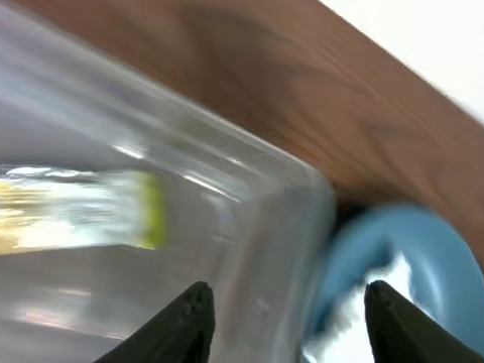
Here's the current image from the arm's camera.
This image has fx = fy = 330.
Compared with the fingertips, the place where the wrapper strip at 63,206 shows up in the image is higher.
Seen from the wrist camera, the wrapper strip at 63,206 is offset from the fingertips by 0.137 metres to the left.
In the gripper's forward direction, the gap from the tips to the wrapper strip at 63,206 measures 0.101 metres.
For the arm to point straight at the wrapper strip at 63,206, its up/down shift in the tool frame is 0.028 metres down.
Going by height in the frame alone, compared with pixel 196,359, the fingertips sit higher.
